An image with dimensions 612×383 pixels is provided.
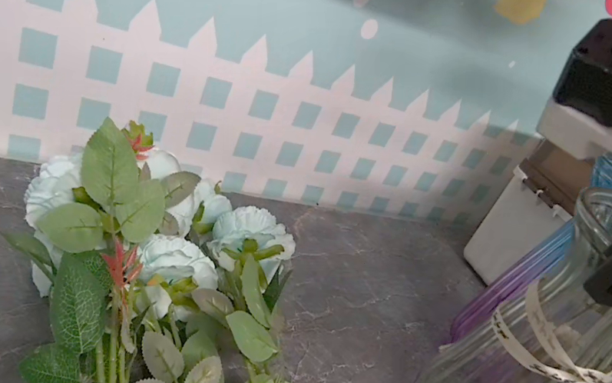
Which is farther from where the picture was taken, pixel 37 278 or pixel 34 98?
pixel 34 98

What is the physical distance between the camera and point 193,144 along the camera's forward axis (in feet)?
1.909

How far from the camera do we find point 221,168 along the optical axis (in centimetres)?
61.7

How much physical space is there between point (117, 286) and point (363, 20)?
41.1 centimetres

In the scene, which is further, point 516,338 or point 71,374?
point 516,338

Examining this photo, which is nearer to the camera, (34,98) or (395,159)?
(34,98)

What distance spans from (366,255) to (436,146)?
21.6 cm

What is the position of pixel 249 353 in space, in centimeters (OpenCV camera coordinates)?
(-3.7, 9.9, 32.5)

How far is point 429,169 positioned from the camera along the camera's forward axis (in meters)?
0.782

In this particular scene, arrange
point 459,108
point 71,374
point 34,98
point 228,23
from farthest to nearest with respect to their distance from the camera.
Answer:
point 459,108
point 228,23
point 34,98
point 71,374

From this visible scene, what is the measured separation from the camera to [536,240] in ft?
2.136

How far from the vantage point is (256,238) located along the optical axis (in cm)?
42.8

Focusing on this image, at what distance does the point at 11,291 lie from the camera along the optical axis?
13.54 inches

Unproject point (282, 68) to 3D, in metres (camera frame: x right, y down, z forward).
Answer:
(-0.029, -0.123, 0.584)

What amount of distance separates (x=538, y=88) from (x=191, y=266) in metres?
0.608

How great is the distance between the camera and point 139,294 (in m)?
0.356

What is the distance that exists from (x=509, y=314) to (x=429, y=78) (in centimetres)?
36.3

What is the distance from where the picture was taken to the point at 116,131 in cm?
31.0

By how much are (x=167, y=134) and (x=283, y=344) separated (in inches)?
10.18

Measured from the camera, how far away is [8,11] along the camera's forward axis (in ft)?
1.411

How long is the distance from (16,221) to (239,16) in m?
0.284

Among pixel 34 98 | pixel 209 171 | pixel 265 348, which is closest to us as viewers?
pixel 265 348

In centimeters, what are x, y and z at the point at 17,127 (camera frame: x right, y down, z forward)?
(-28.4, -5.9, 48.2)
